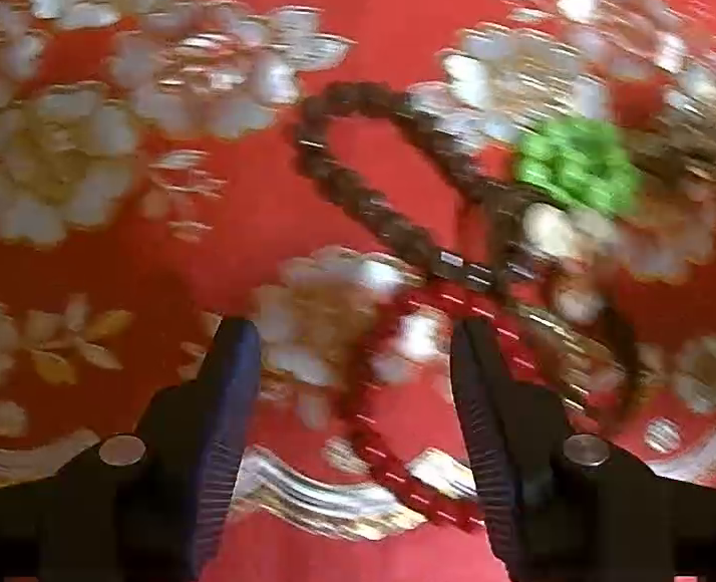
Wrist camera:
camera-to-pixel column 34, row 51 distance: 180mm
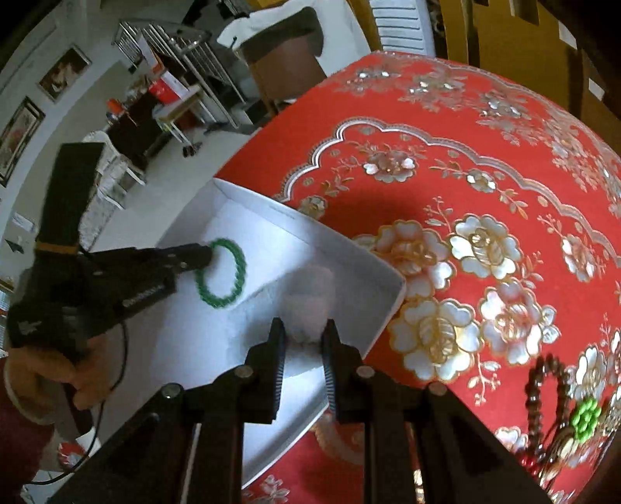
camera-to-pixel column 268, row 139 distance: 273mm
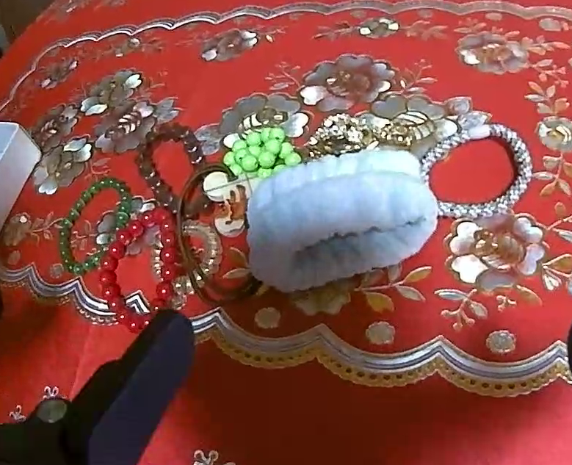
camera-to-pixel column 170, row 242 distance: 239mm
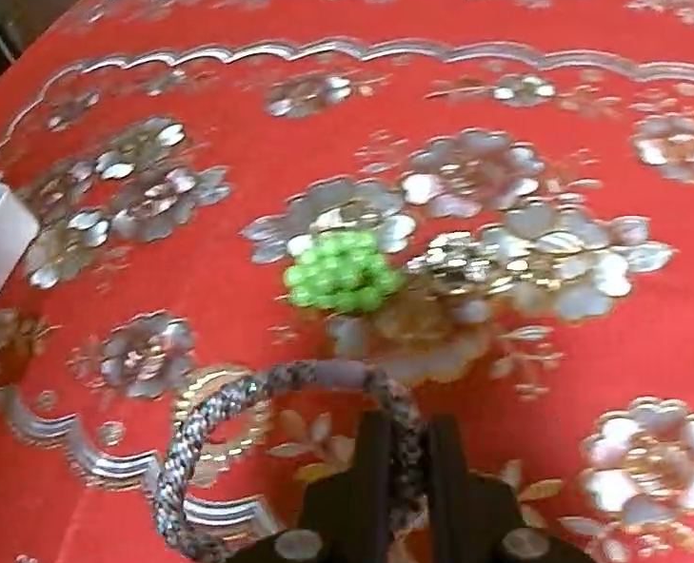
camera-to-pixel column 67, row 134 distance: 375mm
